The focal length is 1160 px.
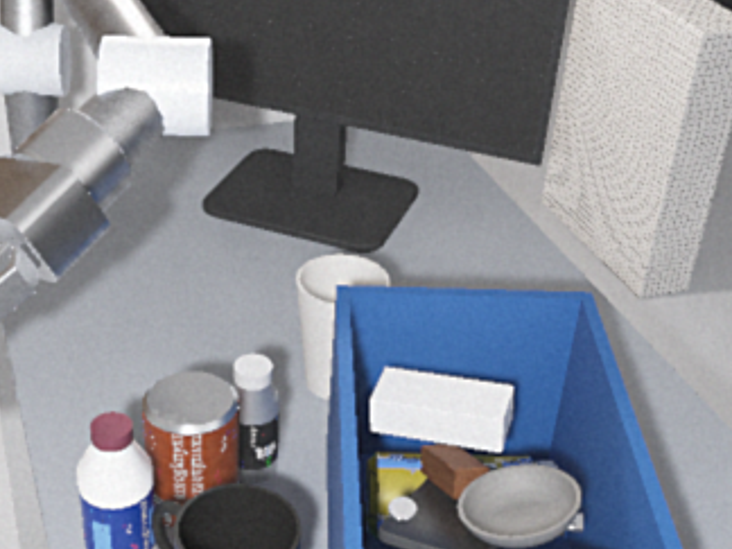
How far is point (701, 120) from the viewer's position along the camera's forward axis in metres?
2.346

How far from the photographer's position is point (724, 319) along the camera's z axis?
251.5cm

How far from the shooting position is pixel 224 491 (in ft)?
2.696

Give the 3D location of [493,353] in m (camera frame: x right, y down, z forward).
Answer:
(0.102, 0.064, 0.942)

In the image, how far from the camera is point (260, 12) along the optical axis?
1.256 m

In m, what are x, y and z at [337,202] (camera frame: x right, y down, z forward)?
(-0.033, -0.083, 1.343)

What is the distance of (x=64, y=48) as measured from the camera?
1177 mm

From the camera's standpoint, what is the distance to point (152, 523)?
839 millimetres

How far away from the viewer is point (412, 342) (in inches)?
36.72

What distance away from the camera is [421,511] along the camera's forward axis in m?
0.791

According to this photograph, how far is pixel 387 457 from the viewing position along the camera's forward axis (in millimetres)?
897
